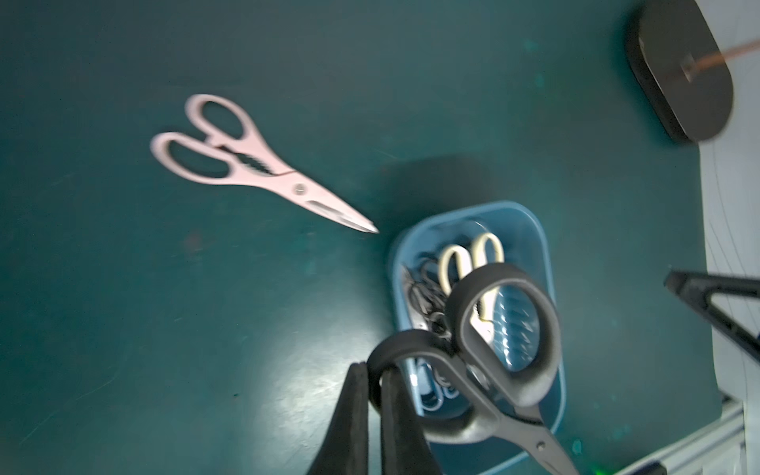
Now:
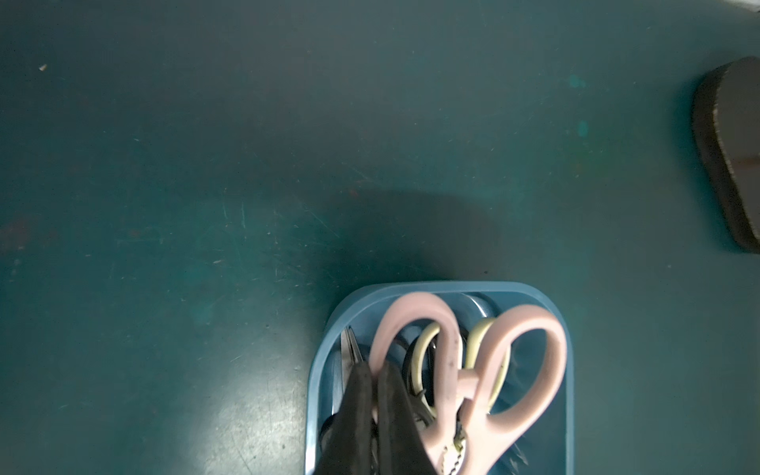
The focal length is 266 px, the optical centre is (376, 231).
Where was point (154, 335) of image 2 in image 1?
[285, 287]
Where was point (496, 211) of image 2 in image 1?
[485, 158]
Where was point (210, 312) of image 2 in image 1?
[314, 266]
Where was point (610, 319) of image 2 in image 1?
[578, 218]
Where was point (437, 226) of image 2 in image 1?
[446, 178]
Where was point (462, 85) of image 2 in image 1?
[445, 71]
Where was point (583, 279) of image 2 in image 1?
[554, 193]
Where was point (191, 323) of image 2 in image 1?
[304, 275]
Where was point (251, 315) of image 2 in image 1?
[338, 263]
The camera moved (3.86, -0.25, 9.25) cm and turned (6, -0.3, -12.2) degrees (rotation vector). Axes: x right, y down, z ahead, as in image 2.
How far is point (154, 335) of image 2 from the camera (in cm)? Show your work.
Match in image 1: (285, 287)
Lens distortion: small
With the camera's turn undone = (285, 287) rotated by (-6, 0.3, 12.2) degrees = (271, 295)
Disparity in x = 271 - 154 = 117 px
Pixels from centre = 271 - 376 = -105 px
Depth = (focal length * move right - pixels from centre * move ahead) / disparity = (266 * 3.86 - (-105) * 9.25) / 117 = (1026.76 - (-971.25)) / 117 = 1998.01 / 117 = 17.1 cm
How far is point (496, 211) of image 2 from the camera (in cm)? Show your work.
Match in image 1: (485, 158)
Lens distortion: small
With the camera's turn undone = (485, 158) rotated by (-6, 0.3, 12.2) degrees = (494, 211)
Disparity in x = 494 - 496 = -2 px, too small to triangulate
Depth ≈ 22.9 cm
